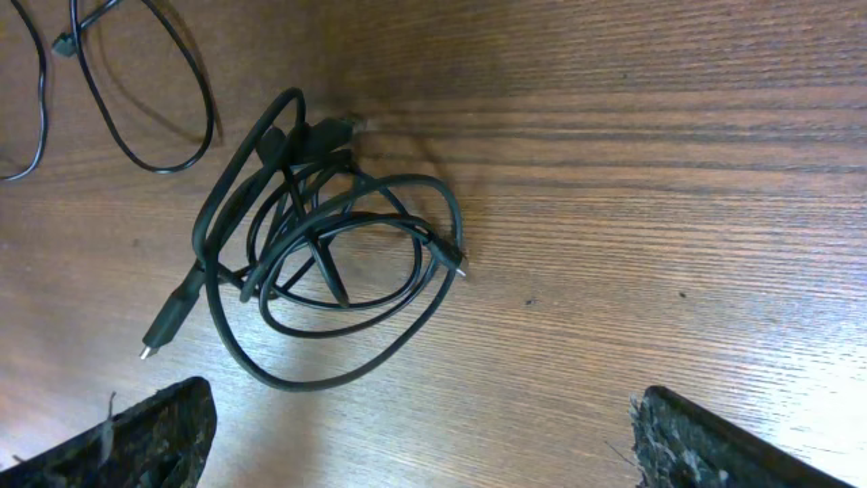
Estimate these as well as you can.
Operator: Would the hand remain short of the plug at (182, 300) following a 9 centimeters forward move along its axis?
a: Yes
b: No
Robot: b
Operator: left or right of the gripper, the plug at (182, 300)?
a: left
b: right
Robot: a
